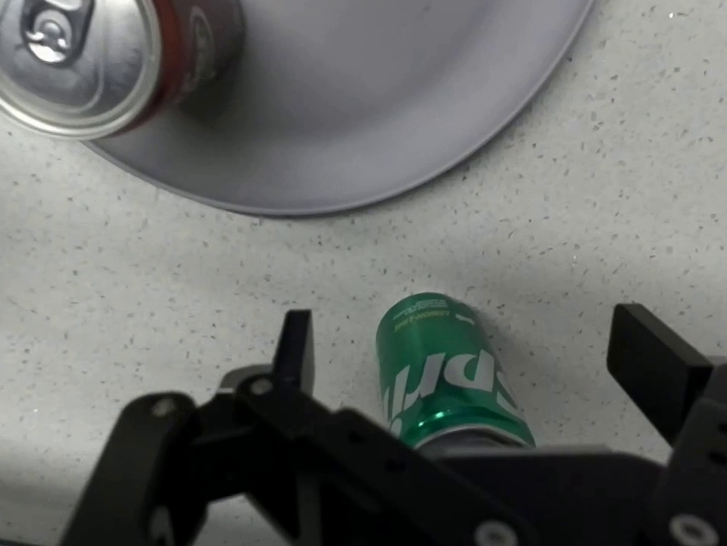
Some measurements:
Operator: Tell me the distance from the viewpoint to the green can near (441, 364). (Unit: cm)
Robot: 23.1 centimeters
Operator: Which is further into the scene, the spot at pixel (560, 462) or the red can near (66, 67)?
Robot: the red can near (66, 67)
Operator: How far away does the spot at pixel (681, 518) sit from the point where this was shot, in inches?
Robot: 2.9 inches
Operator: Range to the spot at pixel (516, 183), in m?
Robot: 0.271 meters
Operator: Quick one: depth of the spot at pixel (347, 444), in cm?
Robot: 9.1 centimeters
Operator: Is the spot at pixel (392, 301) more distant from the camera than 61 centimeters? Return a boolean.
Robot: false
